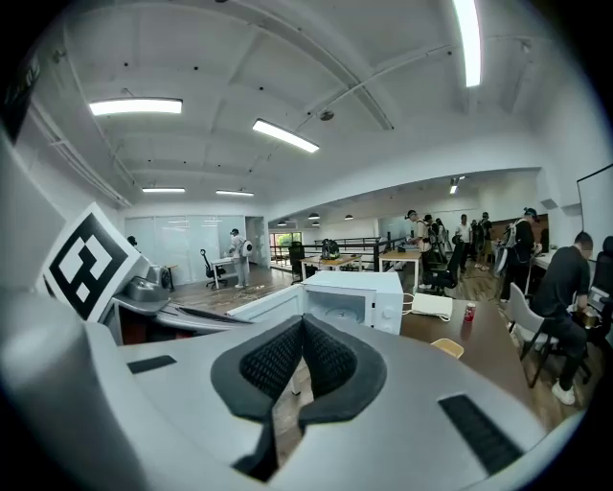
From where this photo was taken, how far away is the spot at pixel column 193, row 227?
about 410.7 centimeters
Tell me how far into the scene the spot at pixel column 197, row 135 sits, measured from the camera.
about 228.0 centimeters
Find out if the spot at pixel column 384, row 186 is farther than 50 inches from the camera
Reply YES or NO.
YES
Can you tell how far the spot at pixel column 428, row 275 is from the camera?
about 193.7 centimeters
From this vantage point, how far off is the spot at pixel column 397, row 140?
about 222.9 centimeters
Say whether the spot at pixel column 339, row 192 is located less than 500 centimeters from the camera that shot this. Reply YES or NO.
YES
